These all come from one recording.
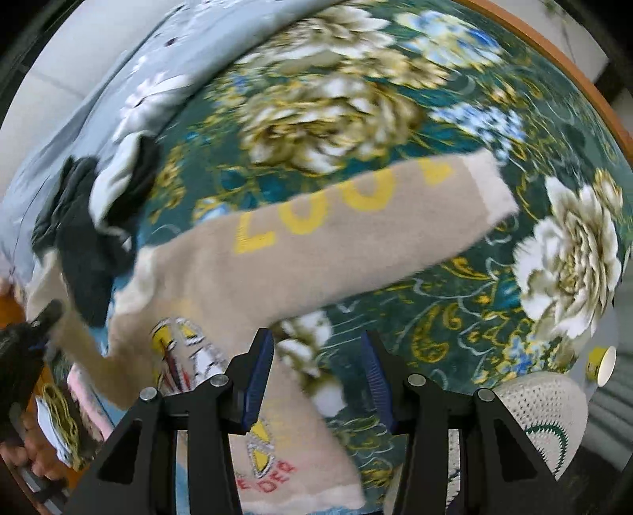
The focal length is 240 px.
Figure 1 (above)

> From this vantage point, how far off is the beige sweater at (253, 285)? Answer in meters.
0.246
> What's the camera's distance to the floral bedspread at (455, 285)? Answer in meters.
0.212
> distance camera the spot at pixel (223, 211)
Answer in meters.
0.284
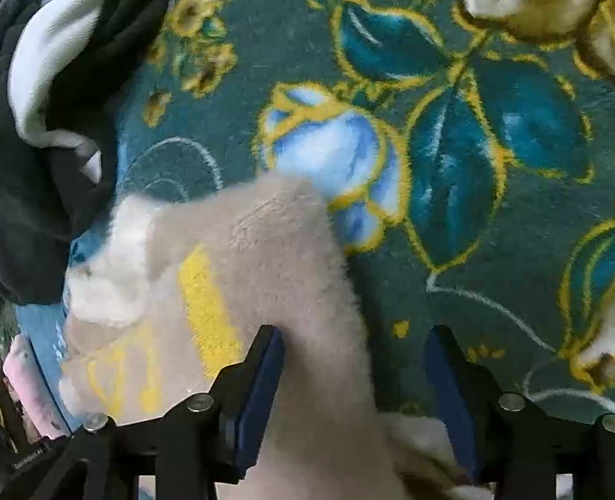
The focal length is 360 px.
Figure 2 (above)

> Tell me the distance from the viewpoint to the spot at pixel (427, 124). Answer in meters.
0.127
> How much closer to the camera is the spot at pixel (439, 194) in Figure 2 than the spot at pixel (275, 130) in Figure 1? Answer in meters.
0.142
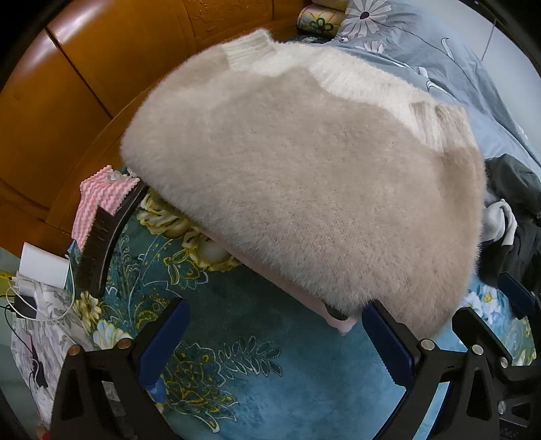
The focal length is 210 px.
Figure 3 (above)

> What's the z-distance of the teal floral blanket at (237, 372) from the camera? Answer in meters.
0.248
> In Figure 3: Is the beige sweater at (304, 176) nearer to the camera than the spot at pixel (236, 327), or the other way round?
beige sweater at (304, 176)
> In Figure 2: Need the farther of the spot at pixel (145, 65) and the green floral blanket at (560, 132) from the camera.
spot at pixel (145, 65)
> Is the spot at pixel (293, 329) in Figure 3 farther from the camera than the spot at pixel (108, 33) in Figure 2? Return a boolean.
True
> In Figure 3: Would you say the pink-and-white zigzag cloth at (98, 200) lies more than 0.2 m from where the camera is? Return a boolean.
True
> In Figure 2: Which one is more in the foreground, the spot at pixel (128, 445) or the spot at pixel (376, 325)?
spot at pixel (128, 445)
